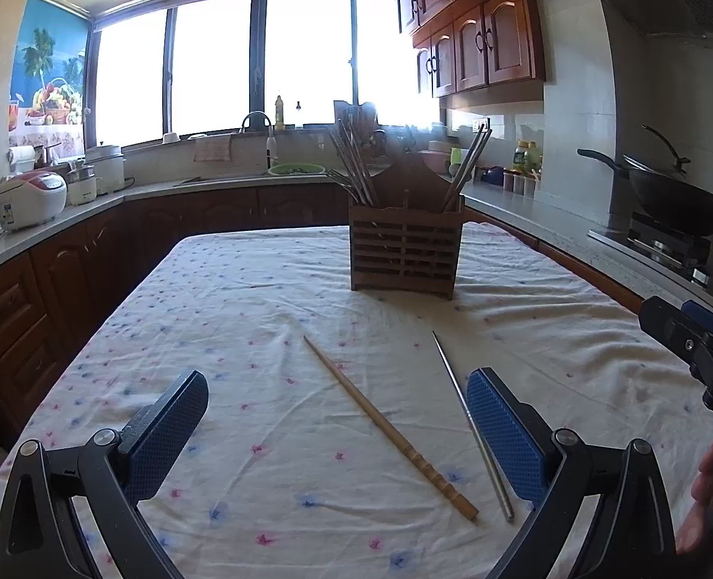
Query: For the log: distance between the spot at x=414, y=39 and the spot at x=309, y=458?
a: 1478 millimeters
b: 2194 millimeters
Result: b
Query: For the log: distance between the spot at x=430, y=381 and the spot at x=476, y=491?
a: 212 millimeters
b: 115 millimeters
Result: b
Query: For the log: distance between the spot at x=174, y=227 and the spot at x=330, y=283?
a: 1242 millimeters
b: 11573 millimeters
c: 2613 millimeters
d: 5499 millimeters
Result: a
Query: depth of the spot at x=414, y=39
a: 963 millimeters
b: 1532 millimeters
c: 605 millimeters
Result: b
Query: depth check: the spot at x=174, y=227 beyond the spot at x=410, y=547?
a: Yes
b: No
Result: a
